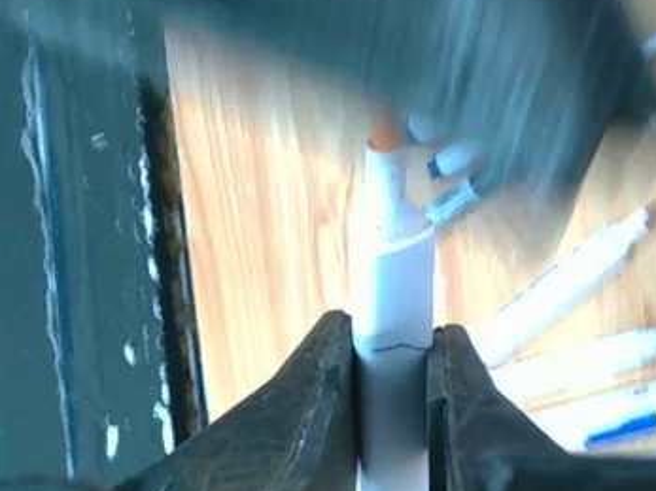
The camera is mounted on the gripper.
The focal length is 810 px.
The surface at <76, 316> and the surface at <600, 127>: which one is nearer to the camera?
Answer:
The surface at <600, 127>.
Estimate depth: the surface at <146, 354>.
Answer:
39.5cm.
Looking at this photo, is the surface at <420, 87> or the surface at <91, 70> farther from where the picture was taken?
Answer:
The surface at <91, 70>.
